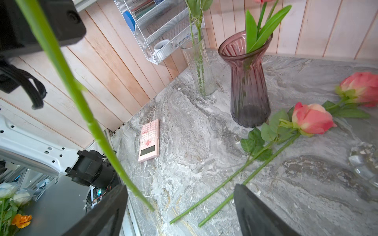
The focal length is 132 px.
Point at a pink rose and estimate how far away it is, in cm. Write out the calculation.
Pixel: (312, 118)
Opposite edges: (312, 134), (315, 103)
Span in pixels = sqrt((315 - 312)**2 + (134 - 103)**2) = 31 px
Physical span ~ 6.3 cm
Distance from the camera = focal length * physical span / span in pixels = 132 * 6.3 / 31 = 26.8 cm
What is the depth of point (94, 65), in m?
0.585
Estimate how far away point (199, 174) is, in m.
0.363
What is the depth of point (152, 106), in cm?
67.5
